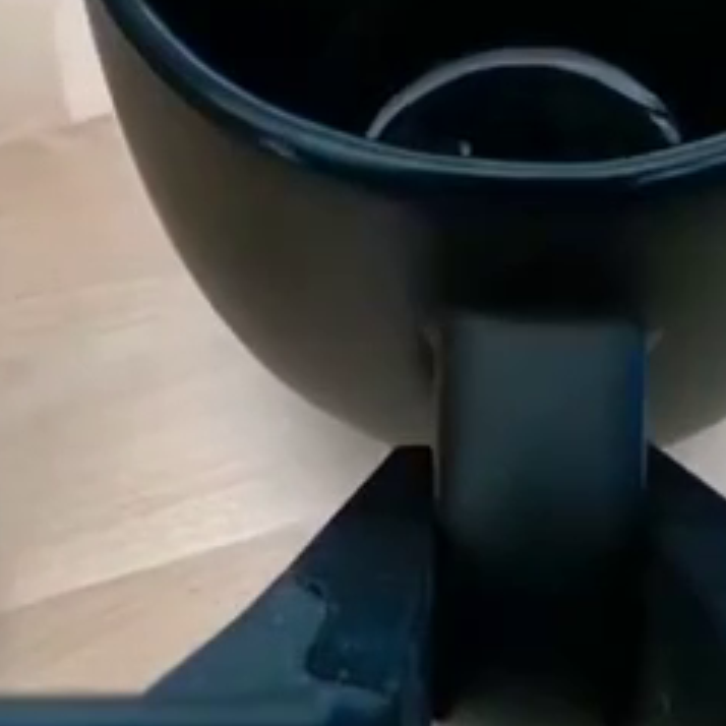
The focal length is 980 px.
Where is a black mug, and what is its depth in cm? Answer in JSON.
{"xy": [544, 19], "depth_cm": 16.3}
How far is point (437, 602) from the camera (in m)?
0.08
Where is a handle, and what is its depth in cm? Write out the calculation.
Position in the image: (544, 440)
Edges: (440, 538), (642, 538)
Span in the image = 642 − 440 = 202 px
Actual span ≈ 1.6 cm
Depth = focal length × actual span / span in the image = 980 × 1.6 / 202 = 7.8 cm
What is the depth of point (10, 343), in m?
0.18
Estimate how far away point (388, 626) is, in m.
0.06
